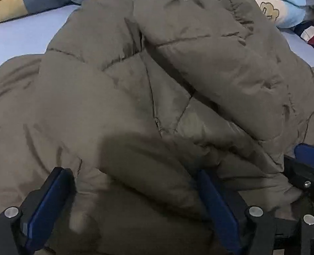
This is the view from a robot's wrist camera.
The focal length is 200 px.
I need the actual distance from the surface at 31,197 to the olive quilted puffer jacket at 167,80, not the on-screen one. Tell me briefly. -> Close to 9.7 cm.
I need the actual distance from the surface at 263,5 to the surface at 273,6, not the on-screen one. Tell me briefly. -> Close to 3.8 cm.
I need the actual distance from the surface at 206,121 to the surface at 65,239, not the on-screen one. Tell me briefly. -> Close to 9.8 cm.
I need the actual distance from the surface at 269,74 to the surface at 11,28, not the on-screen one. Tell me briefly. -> Close to 49.5 cm.
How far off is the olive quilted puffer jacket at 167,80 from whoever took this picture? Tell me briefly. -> 11.9 cm, roughly.
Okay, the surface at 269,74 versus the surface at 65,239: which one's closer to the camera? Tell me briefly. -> The surface at 65,239 is closer to the camera.
